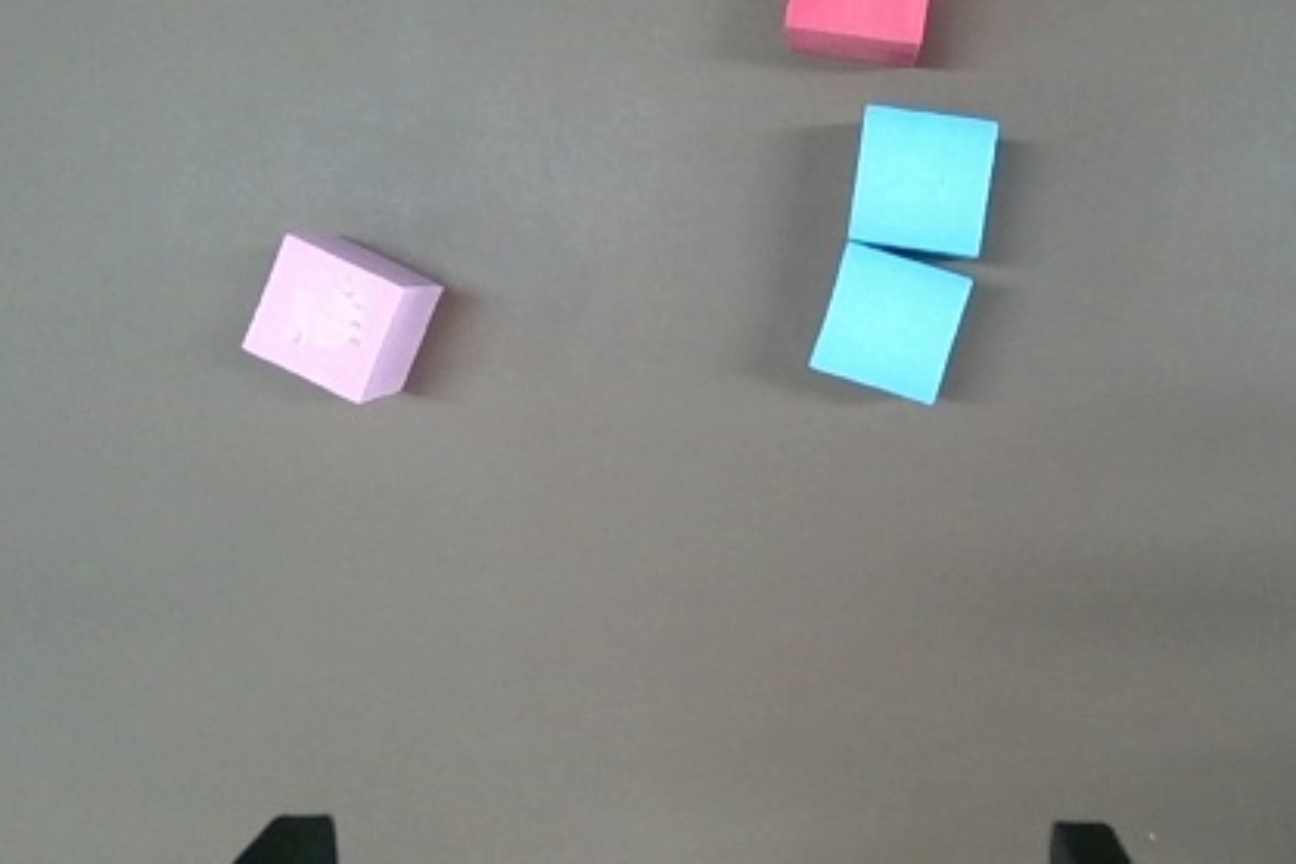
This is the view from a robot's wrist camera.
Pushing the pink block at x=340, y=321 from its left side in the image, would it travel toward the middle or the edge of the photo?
The middle
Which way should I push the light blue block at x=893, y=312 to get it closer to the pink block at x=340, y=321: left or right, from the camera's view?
Left
